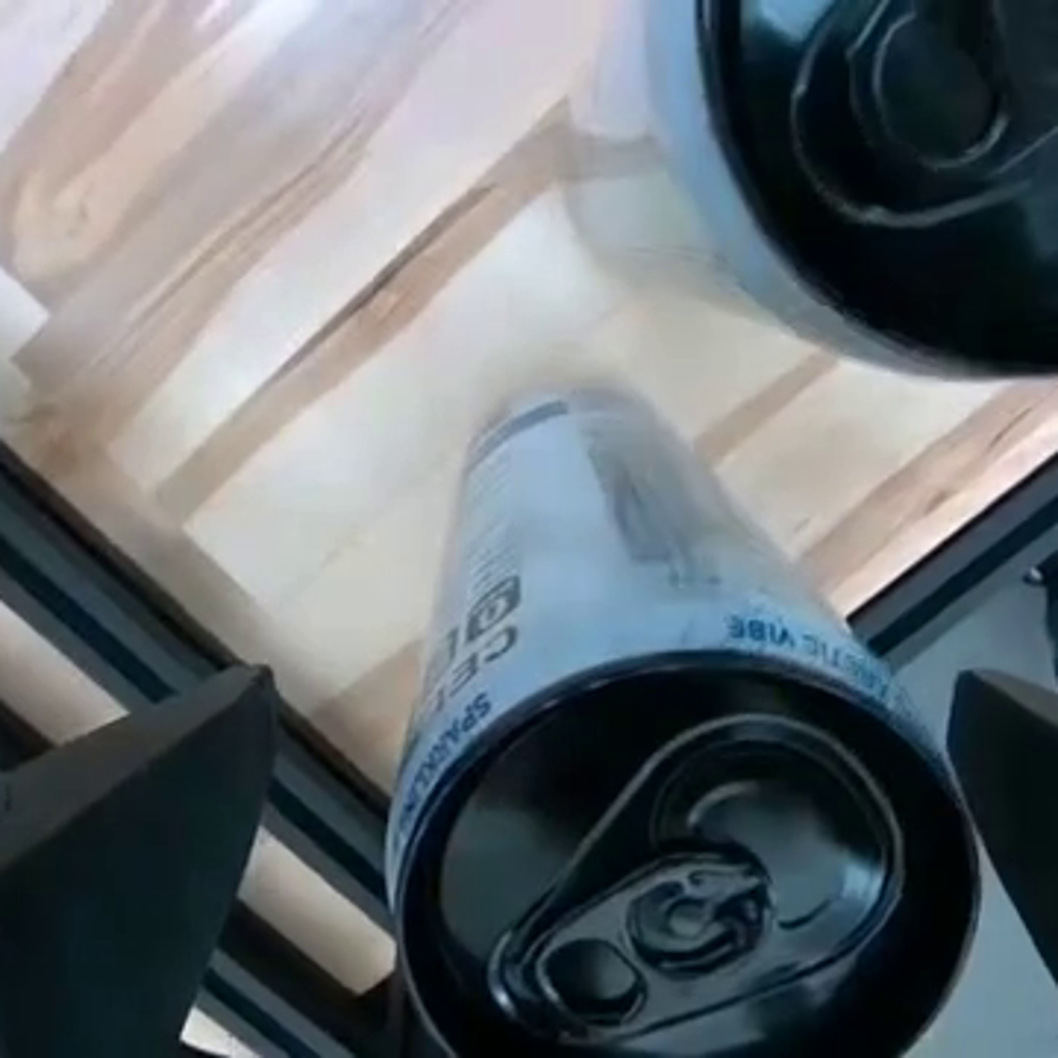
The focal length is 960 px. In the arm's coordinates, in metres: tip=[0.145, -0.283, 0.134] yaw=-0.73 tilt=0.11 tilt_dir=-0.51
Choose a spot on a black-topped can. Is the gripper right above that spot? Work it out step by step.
Black-topped can: pixel (677, 880)
Spot straight below the gripper: (611, 704)
Gap right in the image ≈ 0.002 m
Gap up in the image ≈ -0.006 m
Image right, in the arm's axes = (cos(yaw), sin(yaw)) = (cos(-0.73), sin(-0.73)) = (0.745, -0.667)
Image up, in the arm's axes = (-sin(yaw), cos(yaw)) = (0.667, 0.745)
Move = gap right * image right + gap up * image up = 0.002 * (0.745, -0.667) + (-0.006) * (0.667, 0.745) = (-0.003, -0.006) m
Target = tip + move = (0.145, -0.283) + (-0.003, -0.006) = (0.142, -0.289) m
Distance to move = sqrt((-0.003)^2 + (-0.006)^2) = 0.007 m
Lined up (within 0.02 m)? 0.007 < 0.02, so yes
